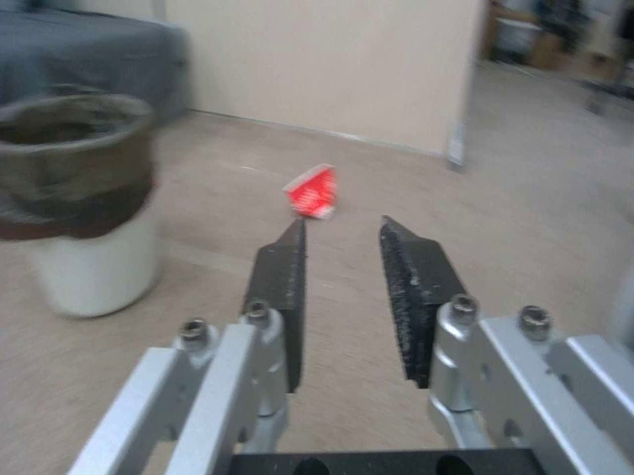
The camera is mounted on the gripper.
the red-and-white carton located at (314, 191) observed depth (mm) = 913
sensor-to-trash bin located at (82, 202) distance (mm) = 517
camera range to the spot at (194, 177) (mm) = 1037
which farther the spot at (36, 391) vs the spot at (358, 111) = spot at (358, 111)
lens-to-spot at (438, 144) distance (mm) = 1331
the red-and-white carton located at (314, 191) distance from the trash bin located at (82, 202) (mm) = 541
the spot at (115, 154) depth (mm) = 529
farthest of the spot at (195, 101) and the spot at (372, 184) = spot at (195, 101)
